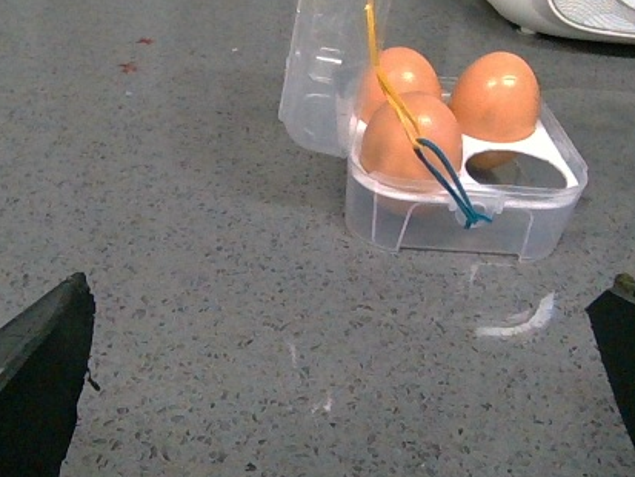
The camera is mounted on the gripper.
side offset from the jaws to the egg located at [406, 70]: right by 4.5 centimeters
forward reach from fingertips to the egg located at [406, 70]: 18.6 centimeters
